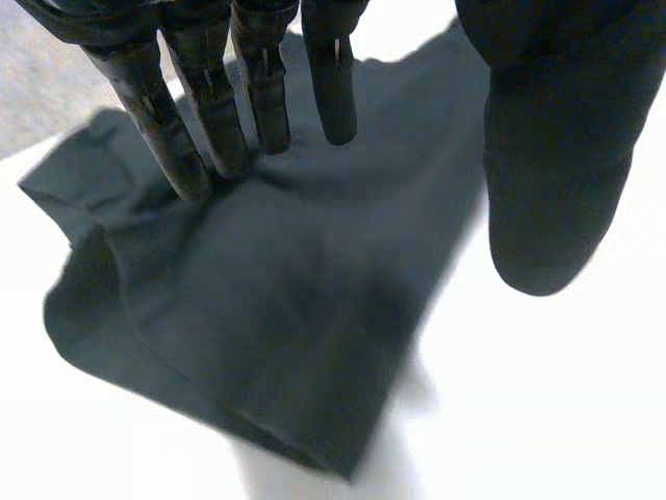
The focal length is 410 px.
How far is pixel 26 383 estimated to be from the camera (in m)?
0.254

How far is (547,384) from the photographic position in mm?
230

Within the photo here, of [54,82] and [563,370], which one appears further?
[54,82]

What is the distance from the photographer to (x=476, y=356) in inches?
9.62

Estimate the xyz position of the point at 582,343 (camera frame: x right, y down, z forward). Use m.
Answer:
(0.147, 0.053, 0.239)

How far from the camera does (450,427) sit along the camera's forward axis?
0.735ft

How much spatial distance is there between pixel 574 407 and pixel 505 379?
0.037 metres

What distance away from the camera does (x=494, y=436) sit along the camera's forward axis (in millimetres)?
219

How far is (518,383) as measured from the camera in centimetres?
23.3

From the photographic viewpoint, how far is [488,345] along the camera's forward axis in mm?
247

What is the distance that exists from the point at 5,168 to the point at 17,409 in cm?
54.2

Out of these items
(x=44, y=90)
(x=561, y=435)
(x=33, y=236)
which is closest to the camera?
(x=561, y=435)

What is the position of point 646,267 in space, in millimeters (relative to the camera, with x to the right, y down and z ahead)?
(197, 9, 255)

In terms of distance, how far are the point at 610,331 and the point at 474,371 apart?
0.277 feet

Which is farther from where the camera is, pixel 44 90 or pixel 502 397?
pixel 44 90

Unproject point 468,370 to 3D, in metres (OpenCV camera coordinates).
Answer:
(0.080, 0.069, 0.241)

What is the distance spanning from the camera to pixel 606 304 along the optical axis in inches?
9.79

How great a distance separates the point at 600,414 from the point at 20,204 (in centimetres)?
59.8

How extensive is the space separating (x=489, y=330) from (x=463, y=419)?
57 millimetres

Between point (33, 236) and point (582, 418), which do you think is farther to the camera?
point (33, 236)

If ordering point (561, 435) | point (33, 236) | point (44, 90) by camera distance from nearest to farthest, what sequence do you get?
1. point (561, 435)
2. point (33, 236)
3. point (44, 90)

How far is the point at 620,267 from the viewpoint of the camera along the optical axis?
0.259 m

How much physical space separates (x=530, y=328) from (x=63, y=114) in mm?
772
